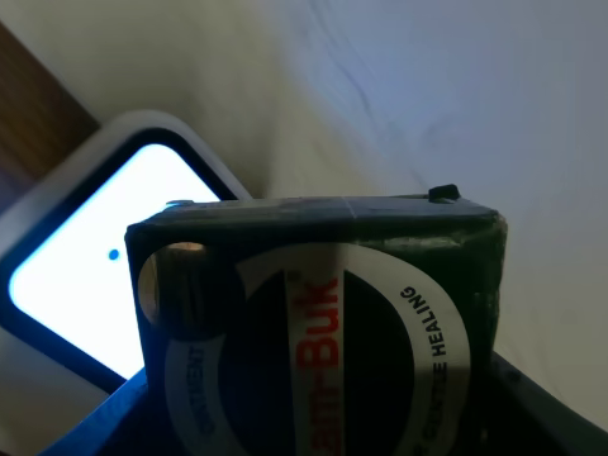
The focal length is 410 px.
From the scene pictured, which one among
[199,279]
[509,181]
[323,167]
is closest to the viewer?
[199,279]

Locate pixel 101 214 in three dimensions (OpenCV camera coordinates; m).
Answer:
(-0.070, -0.005, 0.142)

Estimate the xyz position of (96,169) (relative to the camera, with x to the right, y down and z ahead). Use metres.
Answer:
(-0.071, -0.020, 0.140)

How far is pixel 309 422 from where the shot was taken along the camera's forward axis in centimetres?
7.0

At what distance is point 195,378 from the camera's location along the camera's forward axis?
68 mm

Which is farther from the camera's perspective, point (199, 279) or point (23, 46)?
point (23, 46)

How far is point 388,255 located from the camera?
0.065 metres

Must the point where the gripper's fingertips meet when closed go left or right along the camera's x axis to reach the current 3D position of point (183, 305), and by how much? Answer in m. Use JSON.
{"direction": "left", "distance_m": 0.019}

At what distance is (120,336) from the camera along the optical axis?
0.144 meters

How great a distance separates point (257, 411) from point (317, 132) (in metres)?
0.144

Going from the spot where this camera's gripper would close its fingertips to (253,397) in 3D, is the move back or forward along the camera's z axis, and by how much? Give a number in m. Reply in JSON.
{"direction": "back", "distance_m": 0.026}

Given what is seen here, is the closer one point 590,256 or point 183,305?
point 183,305

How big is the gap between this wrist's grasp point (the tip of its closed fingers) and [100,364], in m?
0.083

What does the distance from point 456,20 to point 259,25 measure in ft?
0.248

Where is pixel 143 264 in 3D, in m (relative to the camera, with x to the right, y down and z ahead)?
(-0.025, 0.006, 0.064)

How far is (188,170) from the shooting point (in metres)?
0.166

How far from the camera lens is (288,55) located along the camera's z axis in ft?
0.557

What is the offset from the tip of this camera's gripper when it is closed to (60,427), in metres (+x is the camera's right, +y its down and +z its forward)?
(-0.078, 0.030, 0.036)

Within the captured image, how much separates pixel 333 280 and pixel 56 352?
0.364 feet

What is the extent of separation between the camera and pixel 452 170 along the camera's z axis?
0.186 meters

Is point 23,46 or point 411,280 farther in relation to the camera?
point 23,46

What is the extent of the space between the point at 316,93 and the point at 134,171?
0.082 metres

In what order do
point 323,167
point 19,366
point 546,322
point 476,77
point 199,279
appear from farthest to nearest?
1. point 546,322
2. point 323,167
3. point 476,77
4. point 19,366
5. point 199,279

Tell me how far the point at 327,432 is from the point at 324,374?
1.1 cm

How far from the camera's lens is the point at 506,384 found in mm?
68

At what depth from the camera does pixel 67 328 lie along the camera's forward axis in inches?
5.26

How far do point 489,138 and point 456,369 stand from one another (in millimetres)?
129
